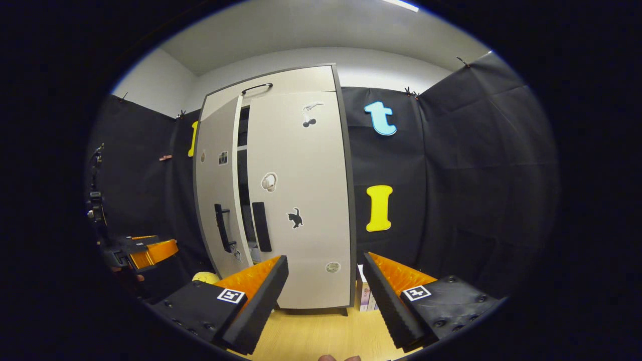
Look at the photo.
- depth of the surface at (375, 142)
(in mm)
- 965 mm
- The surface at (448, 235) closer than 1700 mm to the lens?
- yep
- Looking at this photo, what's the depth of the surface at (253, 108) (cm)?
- 41 cm
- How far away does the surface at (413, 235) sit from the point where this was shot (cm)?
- 96 cm
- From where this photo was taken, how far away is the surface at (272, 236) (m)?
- 0.40 m
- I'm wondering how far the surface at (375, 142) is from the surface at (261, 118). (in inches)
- 30 in
